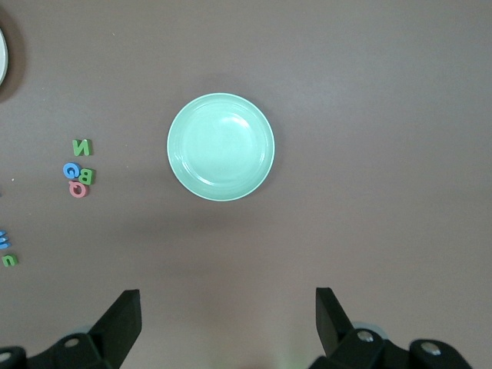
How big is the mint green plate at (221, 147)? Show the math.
Actual size ≈ 19.8 cm
Edges: (221, 93), (221, 201)
Size in the image = 201 - 93 = 108 px
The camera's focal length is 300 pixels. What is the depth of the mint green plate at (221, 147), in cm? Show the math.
Distance = focal length * actual size / size in the image = 300 * 19.8 / 108 = 55.0 cm
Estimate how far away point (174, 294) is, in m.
0.636
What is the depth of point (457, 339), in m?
0.639
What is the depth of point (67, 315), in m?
0.655
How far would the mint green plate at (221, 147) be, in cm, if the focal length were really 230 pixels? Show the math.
Distance = focal length * actual size / size in the image = 230 * 19.8 / 108 = 42.2 cm
